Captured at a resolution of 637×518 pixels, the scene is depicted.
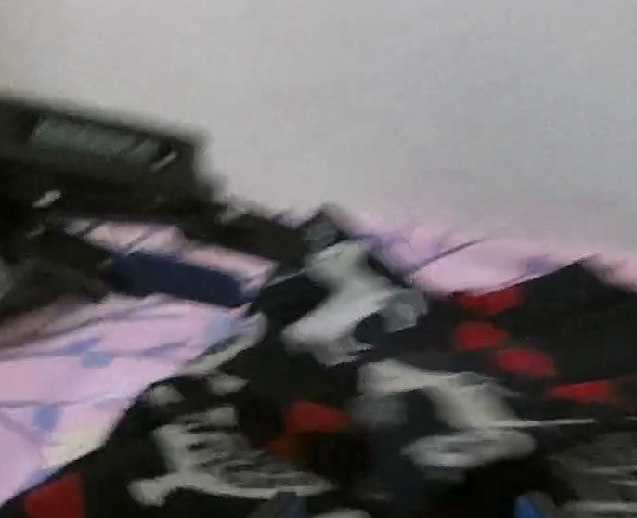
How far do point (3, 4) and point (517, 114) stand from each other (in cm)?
52.1

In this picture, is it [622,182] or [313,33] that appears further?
[313,33]

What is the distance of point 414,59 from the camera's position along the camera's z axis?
1.313 feet

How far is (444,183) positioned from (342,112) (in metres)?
0.083

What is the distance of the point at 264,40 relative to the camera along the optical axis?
45.7 cm

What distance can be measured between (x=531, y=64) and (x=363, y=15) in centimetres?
11.1

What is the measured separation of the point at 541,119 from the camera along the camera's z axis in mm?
366

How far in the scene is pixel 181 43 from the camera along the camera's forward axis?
49.9 centimetres

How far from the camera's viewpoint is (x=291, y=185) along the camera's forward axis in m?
0.494

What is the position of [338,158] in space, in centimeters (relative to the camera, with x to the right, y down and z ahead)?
(1.2, -6.8, 46.1)

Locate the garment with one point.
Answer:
[594,429]

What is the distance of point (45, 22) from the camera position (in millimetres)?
582

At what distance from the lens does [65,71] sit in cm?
58.9

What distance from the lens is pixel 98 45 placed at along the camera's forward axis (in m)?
0.551

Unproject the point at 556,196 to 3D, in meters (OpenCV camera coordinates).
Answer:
(0.135, -0.038, 0.378)

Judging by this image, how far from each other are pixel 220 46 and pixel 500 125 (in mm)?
215

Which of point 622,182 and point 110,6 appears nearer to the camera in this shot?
point 622,182
